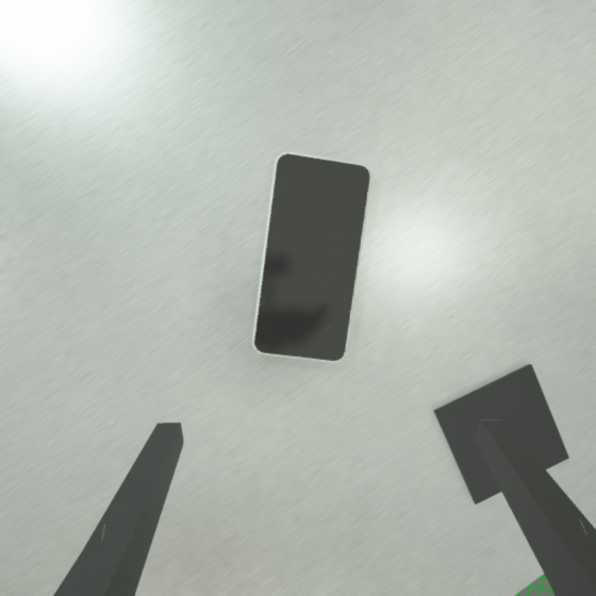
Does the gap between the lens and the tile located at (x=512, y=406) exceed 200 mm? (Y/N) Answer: Y
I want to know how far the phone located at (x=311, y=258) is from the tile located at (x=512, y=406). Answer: 216 mm
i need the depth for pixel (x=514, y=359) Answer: 337 mm
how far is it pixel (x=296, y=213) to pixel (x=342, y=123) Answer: 81 mm
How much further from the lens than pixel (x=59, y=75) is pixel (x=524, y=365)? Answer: 47 mm
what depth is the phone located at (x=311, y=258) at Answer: 308 mm
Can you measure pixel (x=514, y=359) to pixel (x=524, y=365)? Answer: 11 mm
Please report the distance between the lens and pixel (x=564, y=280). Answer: 335 mm
